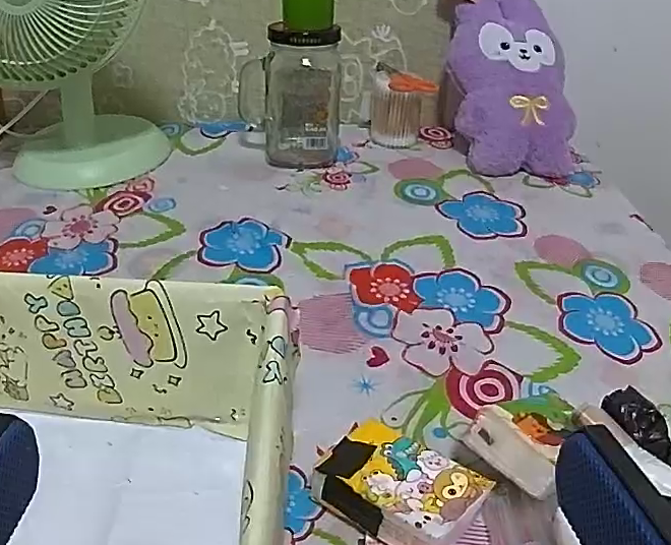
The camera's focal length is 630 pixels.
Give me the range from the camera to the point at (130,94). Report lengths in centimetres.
About 71.1 cm.
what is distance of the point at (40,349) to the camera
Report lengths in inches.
About 11.2 in.
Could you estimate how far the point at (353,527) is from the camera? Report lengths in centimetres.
About 28.3 cm.
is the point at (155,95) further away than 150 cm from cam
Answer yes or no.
No.
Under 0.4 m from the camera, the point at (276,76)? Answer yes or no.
No.
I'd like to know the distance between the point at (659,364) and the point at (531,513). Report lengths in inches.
About 6.7 in.
